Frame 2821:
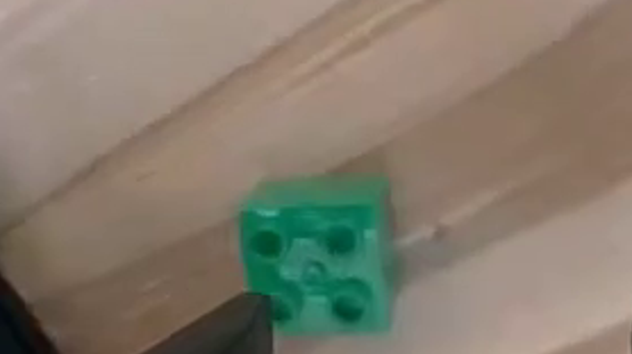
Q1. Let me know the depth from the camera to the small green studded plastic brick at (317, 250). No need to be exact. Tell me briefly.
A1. 0.16 meters or so.

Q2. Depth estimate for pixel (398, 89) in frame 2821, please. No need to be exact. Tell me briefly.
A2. 0.17 meters, roughly.

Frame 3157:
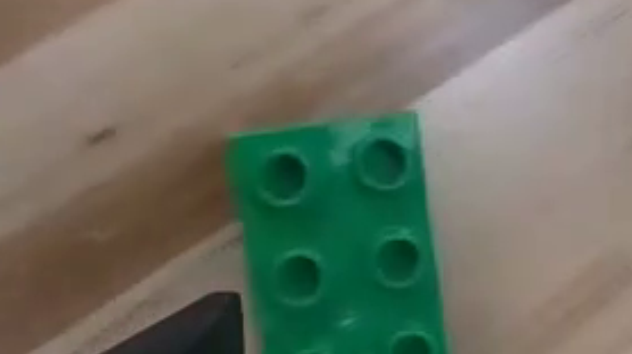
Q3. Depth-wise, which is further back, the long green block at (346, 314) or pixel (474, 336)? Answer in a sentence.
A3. It's pixel (474, 336).

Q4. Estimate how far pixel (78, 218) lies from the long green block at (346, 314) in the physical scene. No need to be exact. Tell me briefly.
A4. About 0.05 meters, straight-line.

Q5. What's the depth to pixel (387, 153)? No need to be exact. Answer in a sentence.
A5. That's 0.12 meters.

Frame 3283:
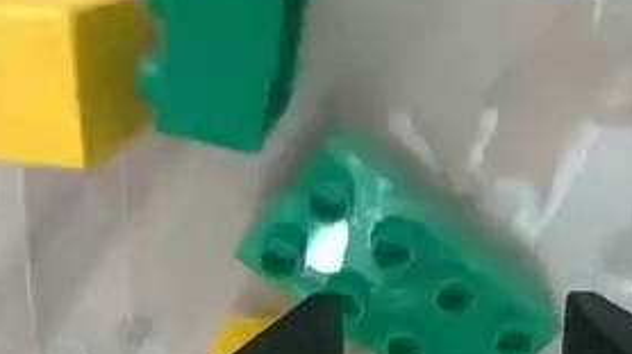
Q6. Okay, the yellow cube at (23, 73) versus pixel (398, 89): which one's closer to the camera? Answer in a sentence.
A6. I'd say the yellow cube at (23, 73).

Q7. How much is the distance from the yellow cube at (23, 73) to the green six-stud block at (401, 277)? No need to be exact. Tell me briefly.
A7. Around 0.07 meters, point to point.

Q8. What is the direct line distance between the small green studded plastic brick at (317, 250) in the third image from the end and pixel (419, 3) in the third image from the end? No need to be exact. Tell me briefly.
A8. Just about 0.06 meters.

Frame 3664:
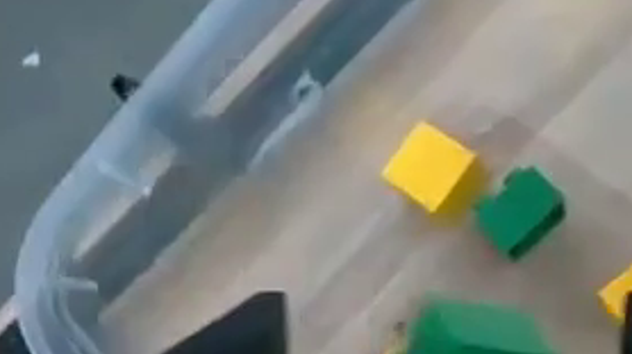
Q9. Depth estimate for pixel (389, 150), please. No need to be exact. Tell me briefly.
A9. 0.34 meters, roughly.

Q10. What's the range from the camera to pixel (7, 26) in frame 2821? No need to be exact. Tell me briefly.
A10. Roughly 0.19 meters from the viewpoint.

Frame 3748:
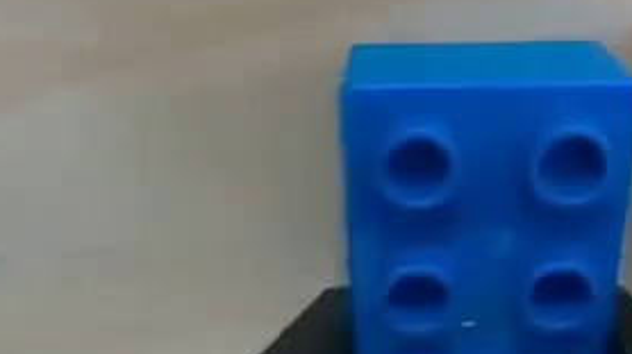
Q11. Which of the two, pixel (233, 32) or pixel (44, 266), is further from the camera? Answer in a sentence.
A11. Pixel (44, 266) is deeper.

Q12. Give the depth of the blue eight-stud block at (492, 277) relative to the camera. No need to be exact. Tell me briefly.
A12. 0.08 meters.

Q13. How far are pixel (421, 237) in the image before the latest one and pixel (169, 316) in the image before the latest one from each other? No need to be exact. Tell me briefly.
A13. roughly 0.13 meters

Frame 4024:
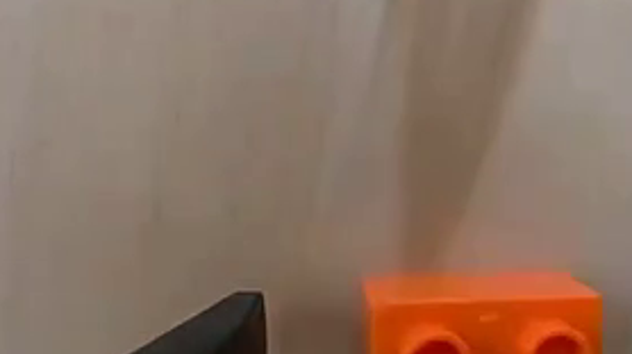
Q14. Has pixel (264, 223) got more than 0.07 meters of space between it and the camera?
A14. yes

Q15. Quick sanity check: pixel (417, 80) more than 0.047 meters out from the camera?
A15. yes

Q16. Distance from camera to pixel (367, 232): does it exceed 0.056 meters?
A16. yes

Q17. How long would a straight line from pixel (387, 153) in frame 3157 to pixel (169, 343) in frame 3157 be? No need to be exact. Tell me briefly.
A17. Looks like 0.05 meters.

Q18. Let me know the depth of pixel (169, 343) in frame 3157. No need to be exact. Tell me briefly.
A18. Estimated at 0.09 meters.

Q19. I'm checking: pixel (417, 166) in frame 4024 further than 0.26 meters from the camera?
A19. no

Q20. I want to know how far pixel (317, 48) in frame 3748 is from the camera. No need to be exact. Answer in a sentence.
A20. It's roughly 0.10 meters from the lens.

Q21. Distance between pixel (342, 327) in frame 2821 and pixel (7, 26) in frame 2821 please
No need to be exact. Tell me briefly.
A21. Somewhere around 0.11 meters.

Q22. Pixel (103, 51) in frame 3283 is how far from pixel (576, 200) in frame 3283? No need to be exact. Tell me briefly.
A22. Around 0.10 meters, point to point.

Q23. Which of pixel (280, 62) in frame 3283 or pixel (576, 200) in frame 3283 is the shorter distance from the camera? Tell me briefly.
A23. Should be pixel (280, 62) in frame 3283.

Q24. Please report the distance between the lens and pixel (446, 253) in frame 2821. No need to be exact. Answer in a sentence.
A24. Pixel (446, 253) in frame 2821 sits about 0.18 meters away.

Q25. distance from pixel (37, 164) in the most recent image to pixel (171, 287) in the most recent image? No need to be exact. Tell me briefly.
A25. Somewhere around 0.03 meters.

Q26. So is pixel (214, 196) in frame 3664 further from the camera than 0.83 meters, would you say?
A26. no

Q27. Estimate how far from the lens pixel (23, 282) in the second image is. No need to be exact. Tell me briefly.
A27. Somewhere near 0.14 meters.

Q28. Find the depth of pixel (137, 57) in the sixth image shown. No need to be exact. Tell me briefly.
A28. Depth: 0.11 meters.

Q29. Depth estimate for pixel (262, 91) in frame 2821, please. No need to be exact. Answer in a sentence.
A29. That's 0.18 meters.

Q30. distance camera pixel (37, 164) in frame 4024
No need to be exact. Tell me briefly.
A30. Close to 0.12 meters.

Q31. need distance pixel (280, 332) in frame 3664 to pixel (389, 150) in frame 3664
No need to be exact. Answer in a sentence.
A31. My estimate is 0.25 meters.

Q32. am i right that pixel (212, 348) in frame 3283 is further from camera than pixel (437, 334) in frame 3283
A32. yes

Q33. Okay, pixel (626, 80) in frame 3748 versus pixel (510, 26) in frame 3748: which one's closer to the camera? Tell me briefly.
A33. Pixel (626, 80) in frame 3748.

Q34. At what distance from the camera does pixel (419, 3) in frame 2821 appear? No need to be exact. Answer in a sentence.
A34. The depth is 0.16 meters.

